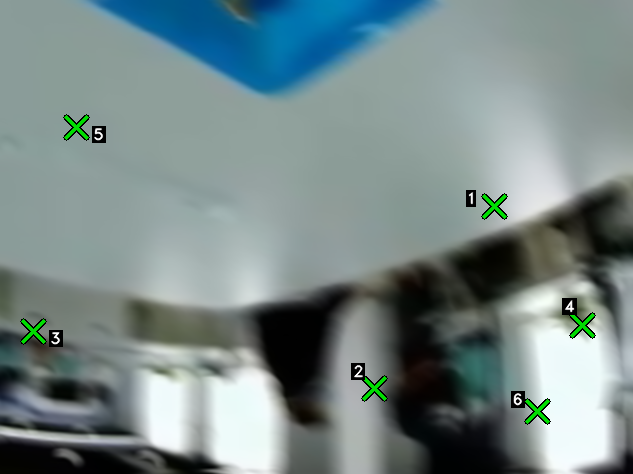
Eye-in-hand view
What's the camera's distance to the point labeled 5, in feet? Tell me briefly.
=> Approximately 1.0 feet.
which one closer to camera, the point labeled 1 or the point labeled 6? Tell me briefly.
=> That's the point labeled 1.
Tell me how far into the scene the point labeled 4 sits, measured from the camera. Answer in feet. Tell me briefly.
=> Somewhere near 8.4 feet.
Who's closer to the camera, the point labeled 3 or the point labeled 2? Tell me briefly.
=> The point labeled 3 is in front.
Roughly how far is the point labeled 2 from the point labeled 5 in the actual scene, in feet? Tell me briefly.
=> My estimate is 13.4 feet.
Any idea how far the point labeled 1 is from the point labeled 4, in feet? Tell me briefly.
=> About 8.7 feet apart.
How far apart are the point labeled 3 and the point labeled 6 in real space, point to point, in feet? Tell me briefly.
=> About 13.8 feet apart.
